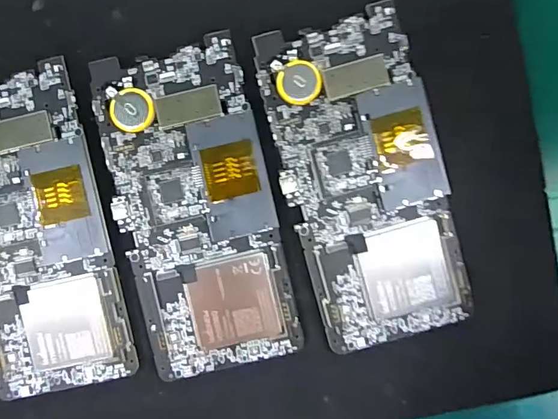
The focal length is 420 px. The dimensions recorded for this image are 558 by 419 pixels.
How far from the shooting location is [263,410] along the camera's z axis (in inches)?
8.34

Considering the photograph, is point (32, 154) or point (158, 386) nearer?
point (32, 154)

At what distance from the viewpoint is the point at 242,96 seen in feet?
0.655

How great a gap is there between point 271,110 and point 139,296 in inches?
4.34

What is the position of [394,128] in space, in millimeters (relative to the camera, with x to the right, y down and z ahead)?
(53, -39, 211)

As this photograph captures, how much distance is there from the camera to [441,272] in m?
0.220

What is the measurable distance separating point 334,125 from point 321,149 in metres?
0.013

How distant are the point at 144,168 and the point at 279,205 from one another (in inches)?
2.66

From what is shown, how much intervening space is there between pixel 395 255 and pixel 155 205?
0.390 ft

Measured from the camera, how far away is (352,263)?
21.4cm

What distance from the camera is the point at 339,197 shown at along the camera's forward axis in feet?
0.693

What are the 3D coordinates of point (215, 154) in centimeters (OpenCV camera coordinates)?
(-3.1, -2.6, 19.6)

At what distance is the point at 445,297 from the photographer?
22.3 cm

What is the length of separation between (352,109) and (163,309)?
0.132 metres

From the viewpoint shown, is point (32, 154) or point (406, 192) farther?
point (406, 192)

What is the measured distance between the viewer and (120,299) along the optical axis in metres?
0.196

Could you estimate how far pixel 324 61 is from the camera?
8.03 inches

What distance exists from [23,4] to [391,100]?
0.186m

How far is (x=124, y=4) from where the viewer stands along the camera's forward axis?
0.636ft

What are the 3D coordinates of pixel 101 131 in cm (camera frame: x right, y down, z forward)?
(-8.5, -3.8, 18.8)
